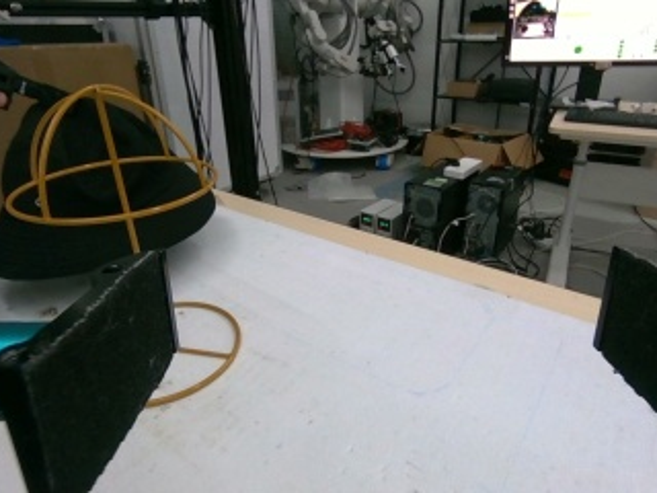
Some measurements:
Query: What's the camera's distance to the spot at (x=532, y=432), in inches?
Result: Its depth is about 13.8 in.
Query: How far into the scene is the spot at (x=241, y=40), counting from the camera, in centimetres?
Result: Maybe 148.4 cm.
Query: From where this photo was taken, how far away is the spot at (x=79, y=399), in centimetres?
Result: I'd estimate 6.6 cm.
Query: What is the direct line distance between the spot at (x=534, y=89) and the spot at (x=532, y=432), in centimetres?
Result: Just about 296.9 cm.
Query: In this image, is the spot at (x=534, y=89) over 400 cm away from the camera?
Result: No.
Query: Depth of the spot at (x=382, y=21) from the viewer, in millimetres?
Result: That's 3199 mm.
